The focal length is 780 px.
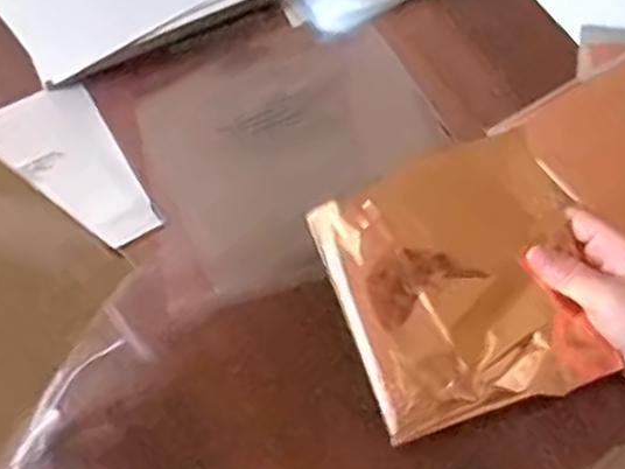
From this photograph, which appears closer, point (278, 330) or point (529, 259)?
point (529, 259)

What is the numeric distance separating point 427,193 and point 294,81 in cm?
20.1

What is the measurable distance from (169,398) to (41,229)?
0.136 metres

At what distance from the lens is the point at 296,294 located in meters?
0.527

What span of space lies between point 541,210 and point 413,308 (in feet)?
0.317

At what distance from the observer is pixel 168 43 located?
64.4 centimetres

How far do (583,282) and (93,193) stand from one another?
0.354 meters

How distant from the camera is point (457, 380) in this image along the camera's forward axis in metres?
0.434

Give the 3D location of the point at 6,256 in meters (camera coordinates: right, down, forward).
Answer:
(-0.160, 0.011, 0.431)

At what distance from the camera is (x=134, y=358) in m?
0.497

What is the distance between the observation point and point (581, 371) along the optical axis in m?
0.425

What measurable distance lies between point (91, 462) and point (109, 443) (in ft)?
0.045

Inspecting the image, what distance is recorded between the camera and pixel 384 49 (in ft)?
2.020

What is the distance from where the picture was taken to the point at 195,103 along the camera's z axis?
609 millimetres

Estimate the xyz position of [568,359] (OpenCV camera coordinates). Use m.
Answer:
(0.143, 0.070, 0.428)

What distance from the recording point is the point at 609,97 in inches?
22.24

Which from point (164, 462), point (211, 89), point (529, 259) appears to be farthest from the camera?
point (211, 89)

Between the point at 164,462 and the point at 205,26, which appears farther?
the point at 205,26

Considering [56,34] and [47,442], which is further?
[56,34]

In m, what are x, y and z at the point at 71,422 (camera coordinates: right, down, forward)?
(-0.139, 0.109, 0.480)

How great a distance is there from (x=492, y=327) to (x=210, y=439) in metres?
0.196

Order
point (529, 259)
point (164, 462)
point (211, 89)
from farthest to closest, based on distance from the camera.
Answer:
point (211, 89) > point (164, 462) > point (529, 259)

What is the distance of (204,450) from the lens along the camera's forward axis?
508 mm
